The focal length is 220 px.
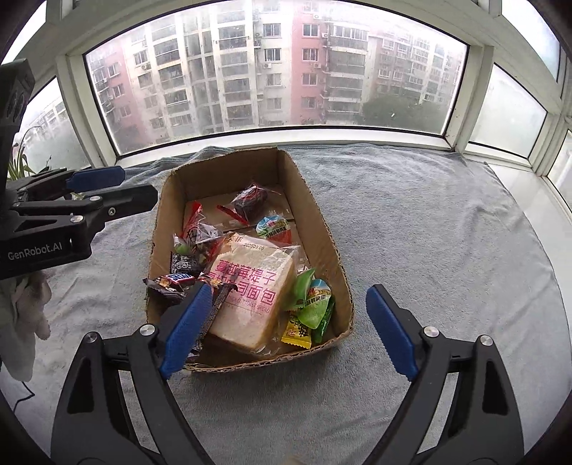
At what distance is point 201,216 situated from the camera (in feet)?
0.808

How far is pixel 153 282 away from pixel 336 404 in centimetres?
19.7

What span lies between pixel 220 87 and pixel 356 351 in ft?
1.486

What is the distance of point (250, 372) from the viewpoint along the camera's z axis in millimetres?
173

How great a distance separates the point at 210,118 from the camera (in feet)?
1.254

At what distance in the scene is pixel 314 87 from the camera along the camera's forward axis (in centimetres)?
35.9

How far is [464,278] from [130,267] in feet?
1.496

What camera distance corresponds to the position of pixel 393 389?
0.501 ft

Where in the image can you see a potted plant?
(19, 160)

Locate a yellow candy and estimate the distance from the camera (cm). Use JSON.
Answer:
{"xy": [295, 332], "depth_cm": 18.4}

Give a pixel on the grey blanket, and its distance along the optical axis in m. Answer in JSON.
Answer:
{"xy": [429, 233], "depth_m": 0.274}

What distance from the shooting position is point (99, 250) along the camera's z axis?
0.839 ft

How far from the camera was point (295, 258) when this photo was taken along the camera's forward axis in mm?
201

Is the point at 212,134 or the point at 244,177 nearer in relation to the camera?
the point at 244,177

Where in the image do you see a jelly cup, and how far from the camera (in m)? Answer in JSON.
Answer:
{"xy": [274, 226], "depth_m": 0.256}

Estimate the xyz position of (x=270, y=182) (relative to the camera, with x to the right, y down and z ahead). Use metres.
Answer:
(-0.025, -0.068, 0.329)

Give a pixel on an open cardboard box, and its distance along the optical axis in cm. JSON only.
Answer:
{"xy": [324, 229], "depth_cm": 20.7}

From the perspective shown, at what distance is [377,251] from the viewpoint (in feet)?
0.846

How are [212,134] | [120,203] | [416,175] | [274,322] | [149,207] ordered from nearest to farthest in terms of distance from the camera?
[120,203] < [149,207] < [274,322] < [416,175] < [212,134]

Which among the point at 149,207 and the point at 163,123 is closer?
the point at 149,207

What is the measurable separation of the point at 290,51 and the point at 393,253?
368 mm

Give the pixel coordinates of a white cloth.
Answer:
(21, 314)

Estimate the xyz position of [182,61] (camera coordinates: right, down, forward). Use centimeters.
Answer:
(-18.9, -29.8, 27.8)
